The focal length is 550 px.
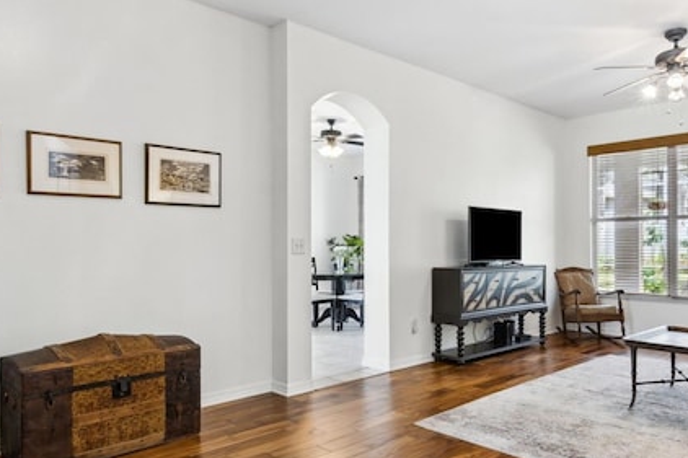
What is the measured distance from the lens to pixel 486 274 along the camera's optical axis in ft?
17.4

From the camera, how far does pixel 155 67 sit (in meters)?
3.73

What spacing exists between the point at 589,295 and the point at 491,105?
2.62 metres

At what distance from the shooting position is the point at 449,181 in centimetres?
554

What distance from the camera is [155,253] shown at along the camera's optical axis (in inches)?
145

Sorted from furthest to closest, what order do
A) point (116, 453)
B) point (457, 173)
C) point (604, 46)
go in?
point (457, 173), point (604, 46), point (116, 453)

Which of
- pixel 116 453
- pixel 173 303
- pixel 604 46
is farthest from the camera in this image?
pixel 604 46

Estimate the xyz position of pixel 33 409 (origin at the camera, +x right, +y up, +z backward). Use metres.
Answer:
(-1.51, -0.89, -2.70)

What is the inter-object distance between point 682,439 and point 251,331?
2918 mm

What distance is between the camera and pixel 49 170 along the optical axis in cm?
327

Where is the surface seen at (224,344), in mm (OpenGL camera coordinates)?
(-867, -846, -3985)

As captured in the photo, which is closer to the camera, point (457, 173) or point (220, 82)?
point (220, 82)

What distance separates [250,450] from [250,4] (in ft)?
9.72

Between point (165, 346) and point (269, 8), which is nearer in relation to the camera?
point (165, 346)

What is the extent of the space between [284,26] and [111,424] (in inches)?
118

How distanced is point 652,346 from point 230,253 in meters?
3.01

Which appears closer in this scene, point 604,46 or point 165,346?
point 165,346

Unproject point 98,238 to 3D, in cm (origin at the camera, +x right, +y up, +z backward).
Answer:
(-151, -6, -344)

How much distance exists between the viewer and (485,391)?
13.5ft

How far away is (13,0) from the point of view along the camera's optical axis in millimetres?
3198

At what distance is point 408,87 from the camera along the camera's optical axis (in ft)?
17.0

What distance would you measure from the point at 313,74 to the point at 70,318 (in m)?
2.49

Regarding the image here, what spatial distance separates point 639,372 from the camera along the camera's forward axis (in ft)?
15.2
